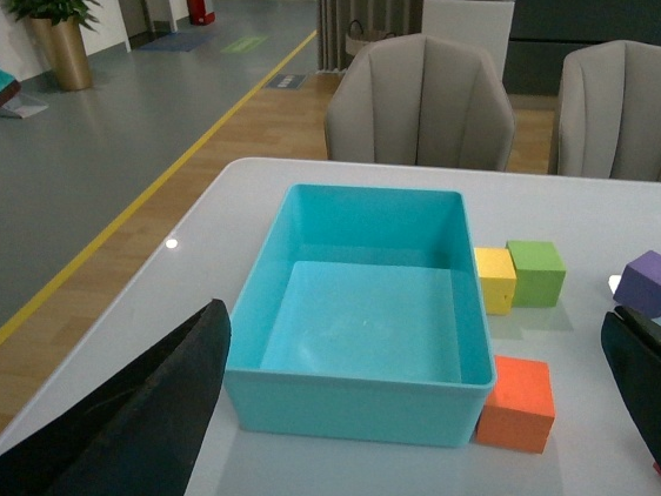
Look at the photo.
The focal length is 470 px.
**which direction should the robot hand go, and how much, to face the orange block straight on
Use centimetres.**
12.1 cm right and 28.2 cm down, then it's aligned.

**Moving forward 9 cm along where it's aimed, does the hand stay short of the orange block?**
Yes

